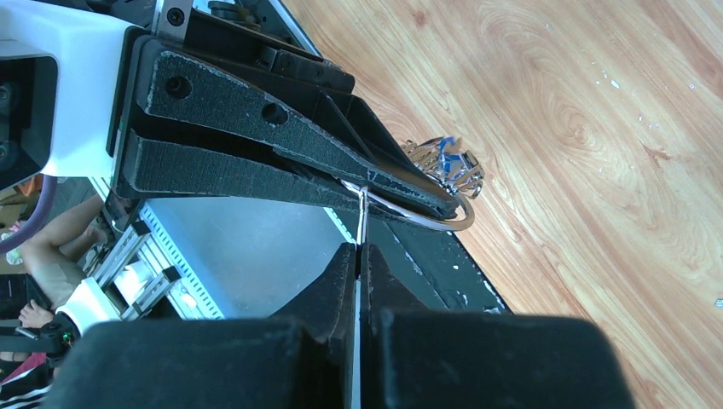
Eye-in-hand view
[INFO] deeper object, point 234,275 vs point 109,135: Point 234,275.
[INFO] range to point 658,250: 35 centimetres.
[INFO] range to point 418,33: 39 centimetres.
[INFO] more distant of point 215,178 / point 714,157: Point 714,157.
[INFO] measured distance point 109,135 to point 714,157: 43 centimetres.
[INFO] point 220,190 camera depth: 14 centimetres.
